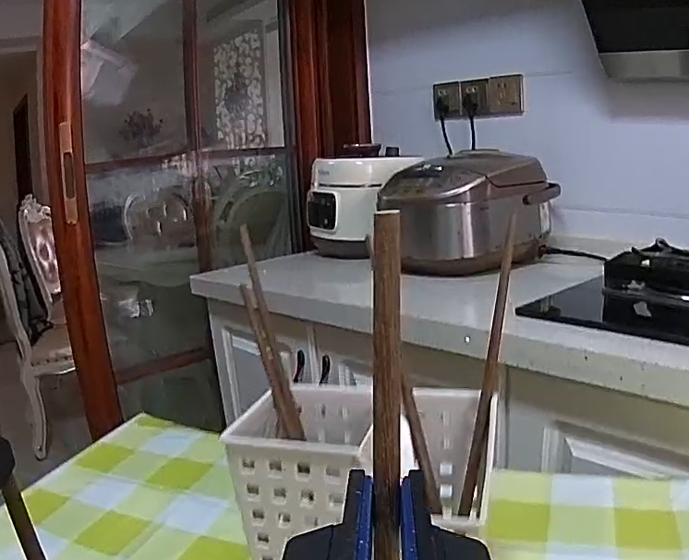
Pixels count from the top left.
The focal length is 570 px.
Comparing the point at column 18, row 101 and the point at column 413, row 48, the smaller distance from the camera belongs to the point at column 413, row 48.
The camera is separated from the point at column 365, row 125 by 1.6 m.
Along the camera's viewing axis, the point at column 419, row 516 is 0.1 m out.
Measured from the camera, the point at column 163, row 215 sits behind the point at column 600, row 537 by 1.0 m.
